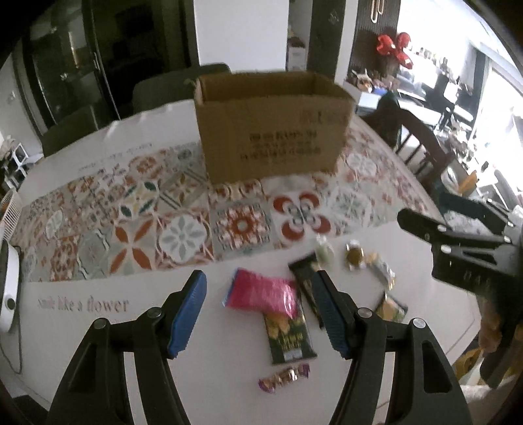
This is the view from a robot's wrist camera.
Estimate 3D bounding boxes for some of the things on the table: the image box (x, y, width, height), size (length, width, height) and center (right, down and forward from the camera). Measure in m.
purple wrapped candy: [258, 363, 52, 31], [0.057, 0.023, 0.015], [0.027, 0.179, 0.163] m
gold wrapped candy: [346, 240, 20, 30], [0.041, 0.028, 0.015], [0.129, 0.056, 0.255] m

